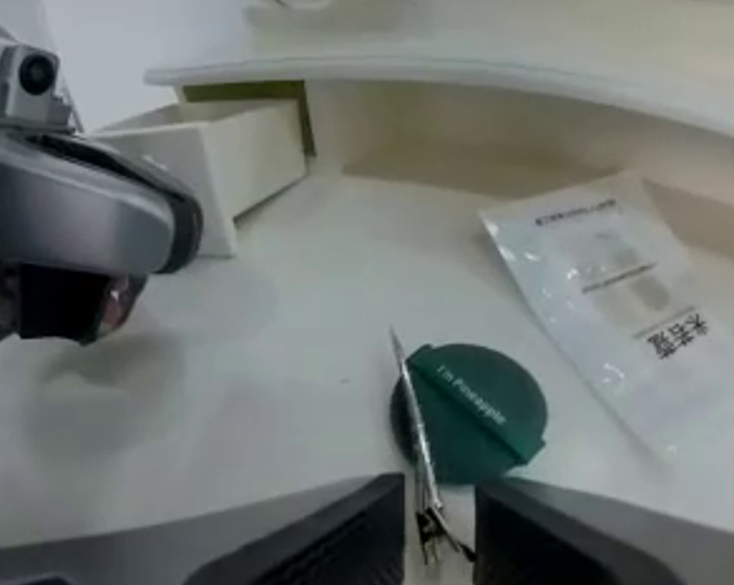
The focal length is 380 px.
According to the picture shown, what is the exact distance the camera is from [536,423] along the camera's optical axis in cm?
11.8

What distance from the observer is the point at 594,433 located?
115 millimetres

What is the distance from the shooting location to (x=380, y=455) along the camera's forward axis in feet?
0.414

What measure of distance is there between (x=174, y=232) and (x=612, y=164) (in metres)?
0.292

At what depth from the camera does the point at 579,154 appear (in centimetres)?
25.7

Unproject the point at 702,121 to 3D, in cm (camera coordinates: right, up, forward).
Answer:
(14.2, 7.6, 11.5)

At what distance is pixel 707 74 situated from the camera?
0.166 metres

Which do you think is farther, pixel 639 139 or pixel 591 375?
pixel 639 139

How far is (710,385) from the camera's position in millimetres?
115

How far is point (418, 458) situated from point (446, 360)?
3.7cm

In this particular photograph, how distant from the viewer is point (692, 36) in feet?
0.519

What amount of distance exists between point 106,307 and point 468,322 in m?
0.157

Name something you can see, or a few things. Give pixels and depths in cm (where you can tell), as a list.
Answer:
- desk [194,382]: 16.1 cm
- green compact [483,405]: 12.2 cm
- clear sachet [609,297]
- thin metal clip [416,438]: 12.3 cm

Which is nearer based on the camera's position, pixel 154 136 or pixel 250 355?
pixel 250 355

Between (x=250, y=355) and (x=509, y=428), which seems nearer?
(x=509, y=428)

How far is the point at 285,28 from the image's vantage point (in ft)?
1.061

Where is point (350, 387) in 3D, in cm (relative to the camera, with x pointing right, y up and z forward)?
(-0.7, -3.7, 14.8)

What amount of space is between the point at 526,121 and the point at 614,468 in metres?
0.261
